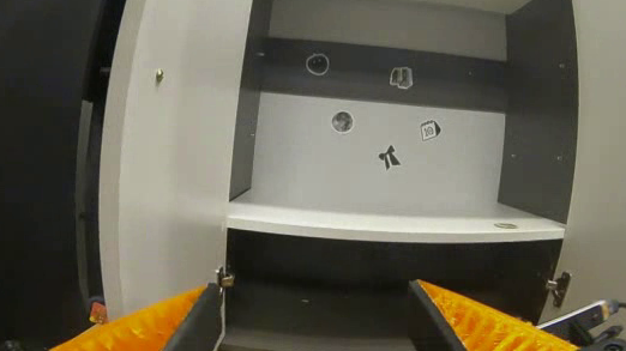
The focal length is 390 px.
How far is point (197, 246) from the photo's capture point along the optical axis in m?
0.361

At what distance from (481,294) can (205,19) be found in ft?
2.378

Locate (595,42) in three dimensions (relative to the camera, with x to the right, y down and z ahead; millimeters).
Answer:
(425, -208, 427)

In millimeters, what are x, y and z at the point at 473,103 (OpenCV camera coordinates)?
(343, -167, 756)

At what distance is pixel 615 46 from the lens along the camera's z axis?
381mm

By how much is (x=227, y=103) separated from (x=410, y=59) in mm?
472

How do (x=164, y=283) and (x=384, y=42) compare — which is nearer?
(x=164, y=283)

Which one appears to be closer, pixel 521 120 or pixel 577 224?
pixel 577 224

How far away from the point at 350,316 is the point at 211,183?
392 mm

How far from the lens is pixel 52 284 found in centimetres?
83.7

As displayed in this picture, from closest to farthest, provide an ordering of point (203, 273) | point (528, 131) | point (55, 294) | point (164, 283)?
point (164, 283)
point (203, 273)
point (528, 131)
point (55, 294)

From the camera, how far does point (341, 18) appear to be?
2.455ft

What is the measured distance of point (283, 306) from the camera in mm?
645

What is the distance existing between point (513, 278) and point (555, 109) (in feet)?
1.193

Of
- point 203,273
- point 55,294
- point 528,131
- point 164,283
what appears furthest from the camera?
point 55,294

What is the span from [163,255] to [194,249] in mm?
85

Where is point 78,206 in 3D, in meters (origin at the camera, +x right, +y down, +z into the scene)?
(-0.671, 0.127, 0.958)

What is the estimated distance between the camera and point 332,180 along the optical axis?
801mm

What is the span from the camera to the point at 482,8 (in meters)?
0.718

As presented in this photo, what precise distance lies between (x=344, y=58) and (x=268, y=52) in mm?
164

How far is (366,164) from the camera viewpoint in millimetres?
791

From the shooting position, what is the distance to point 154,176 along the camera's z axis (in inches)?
9.65
